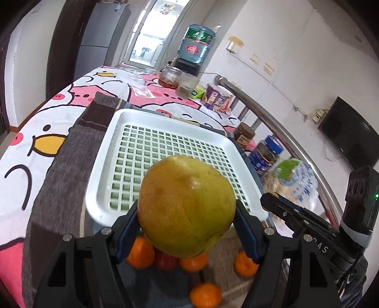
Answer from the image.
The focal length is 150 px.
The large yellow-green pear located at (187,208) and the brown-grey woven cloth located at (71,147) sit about 25.1 cm from each other.
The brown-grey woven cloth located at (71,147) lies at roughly 20.2 cm from the camera.
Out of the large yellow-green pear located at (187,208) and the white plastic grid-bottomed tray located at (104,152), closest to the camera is the large yellow-green pear.
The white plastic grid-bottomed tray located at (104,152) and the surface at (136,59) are 309.0 cm apart.
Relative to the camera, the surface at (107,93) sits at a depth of 38.5 cm.
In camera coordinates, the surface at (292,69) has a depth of 100.8 cm.
